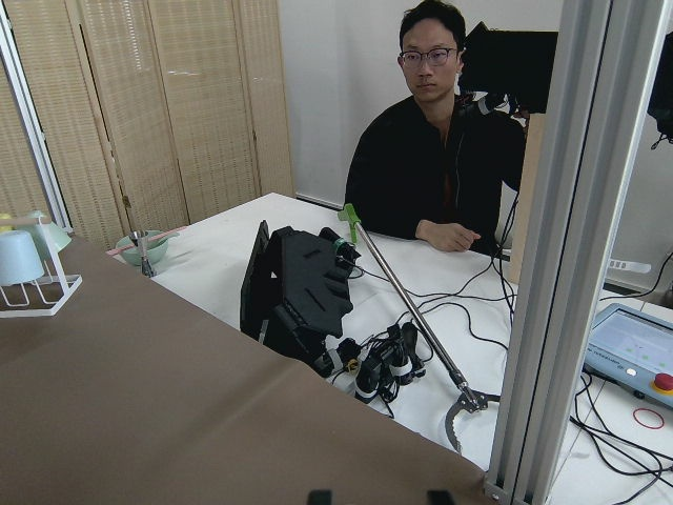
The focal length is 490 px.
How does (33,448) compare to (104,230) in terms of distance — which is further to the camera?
(104,230)

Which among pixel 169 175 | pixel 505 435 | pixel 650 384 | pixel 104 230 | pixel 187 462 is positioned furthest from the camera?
pixel 169 175

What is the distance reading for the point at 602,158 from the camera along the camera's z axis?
13.98 inches

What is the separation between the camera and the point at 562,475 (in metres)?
0.699

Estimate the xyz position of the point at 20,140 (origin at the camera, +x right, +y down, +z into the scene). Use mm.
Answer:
(-1015, -353, 1550)

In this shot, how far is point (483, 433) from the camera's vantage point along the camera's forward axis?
75.9cm

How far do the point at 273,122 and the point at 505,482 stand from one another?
2214mm

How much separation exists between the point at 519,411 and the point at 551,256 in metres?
0.176

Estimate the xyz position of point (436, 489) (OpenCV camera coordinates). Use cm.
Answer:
(11.5, 27.8, 56.5)

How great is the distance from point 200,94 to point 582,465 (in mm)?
1922

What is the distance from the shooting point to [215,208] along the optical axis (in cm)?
230.0

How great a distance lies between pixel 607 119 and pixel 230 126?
2071mm

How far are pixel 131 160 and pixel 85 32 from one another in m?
0.443

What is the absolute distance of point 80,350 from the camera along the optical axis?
82.8cm

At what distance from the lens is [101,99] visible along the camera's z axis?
1606 mm

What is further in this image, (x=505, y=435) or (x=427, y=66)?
(x=427, y=66)

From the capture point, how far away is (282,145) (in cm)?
259.8

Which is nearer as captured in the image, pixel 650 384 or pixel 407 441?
pixel 407 441

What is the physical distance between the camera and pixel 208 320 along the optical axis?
891 mm

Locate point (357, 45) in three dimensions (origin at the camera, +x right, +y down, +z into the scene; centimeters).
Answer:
(10.6, -114.0, 270.2)

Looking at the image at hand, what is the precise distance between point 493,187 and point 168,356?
1046mm

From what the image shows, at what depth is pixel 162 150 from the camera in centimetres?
197.0

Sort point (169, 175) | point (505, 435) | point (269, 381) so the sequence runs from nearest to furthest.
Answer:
1. point (505, 435)
2. point (269, 381)
3. point (169, 175)
